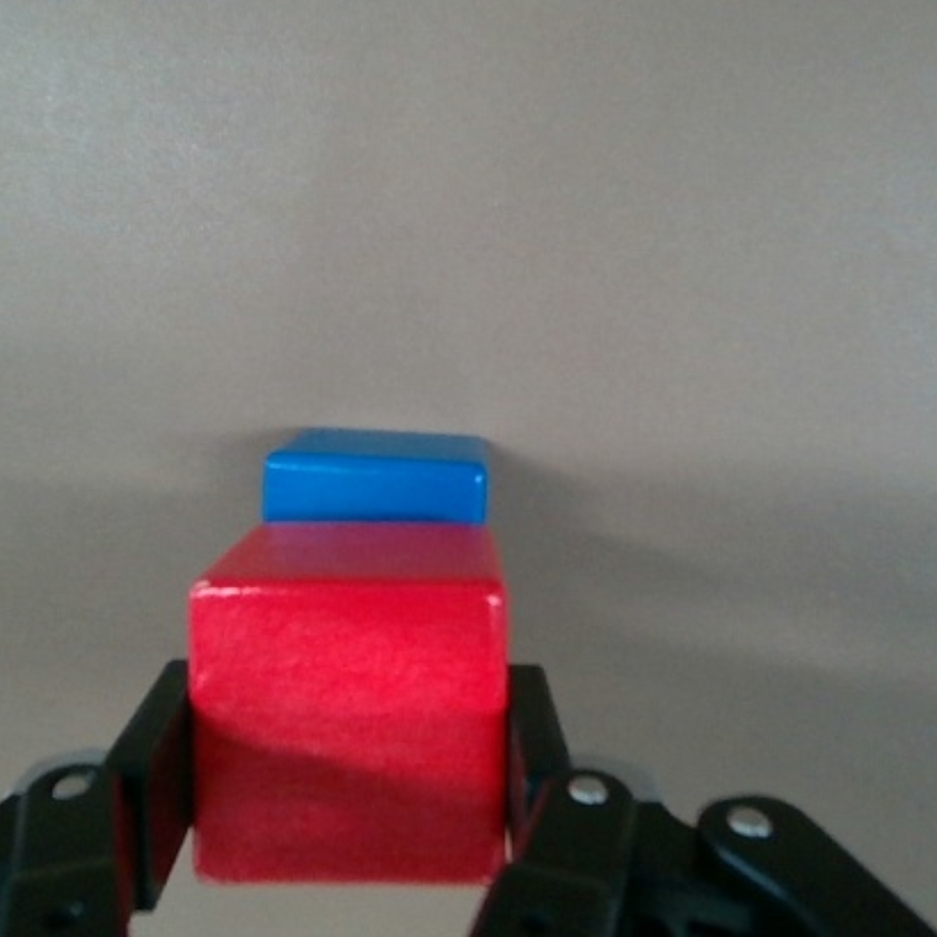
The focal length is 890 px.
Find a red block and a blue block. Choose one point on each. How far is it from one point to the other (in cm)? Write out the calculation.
Red block: at (346, 641), depth ≈ 14.0 cm
Blue block: at (330, 474), depth ≈ 19.6 cm
Gap across the image ≈ 2.3 cm
Depth gap = 19.6 - 14.0 = 5.6 cm
Total distance = √(gap across the image² + depth gap²) = √(2.3² + 5.6²) = 6.1 cm
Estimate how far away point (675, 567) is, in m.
0.240
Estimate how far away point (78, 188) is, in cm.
24.0
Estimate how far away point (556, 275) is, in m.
0.235
